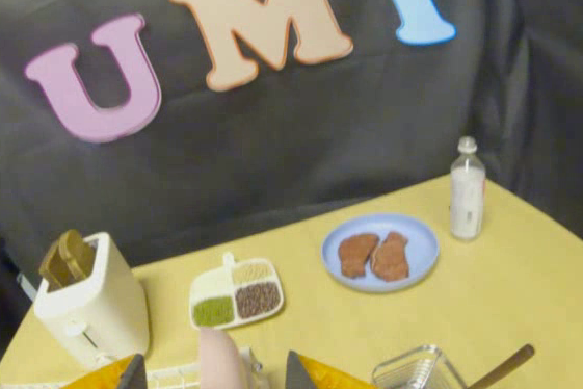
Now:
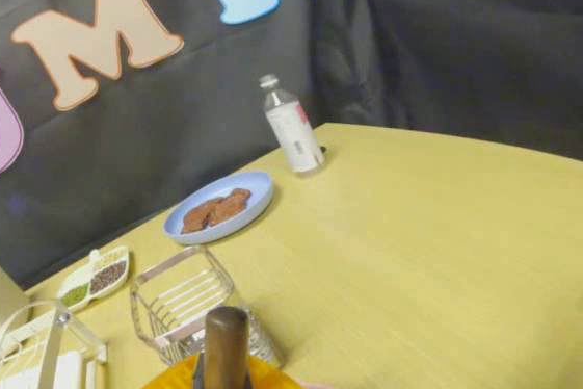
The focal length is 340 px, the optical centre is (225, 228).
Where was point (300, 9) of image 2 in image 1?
[475, 47]
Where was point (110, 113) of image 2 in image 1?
[259, 102]
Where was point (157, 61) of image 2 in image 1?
[324, 61]
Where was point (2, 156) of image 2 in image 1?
[129, 120]
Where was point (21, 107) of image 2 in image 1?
[163, 73]
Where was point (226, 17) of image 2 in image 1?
[402, 33]
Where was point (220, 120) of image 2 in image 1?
[371, 138]
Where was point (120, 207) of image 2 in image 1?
[245, 201]
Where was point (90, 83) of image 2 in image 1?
[250, 67]
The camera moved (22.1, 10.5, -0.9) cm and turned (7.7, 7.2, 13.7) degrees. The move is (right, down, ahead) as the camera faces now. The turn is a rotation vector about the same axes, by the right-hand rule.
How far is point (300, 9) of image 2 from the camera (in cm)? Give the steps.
In image 1: (475, 47)
Lens distortion: too large to triangulate
Depth by eye ≈ 74.2 cm
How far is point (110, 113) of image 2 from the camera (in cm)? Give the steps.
In image 1: (259, 102)
Lens distortion: too large to triangulate
Depth by eye ≈ 79.0 cm
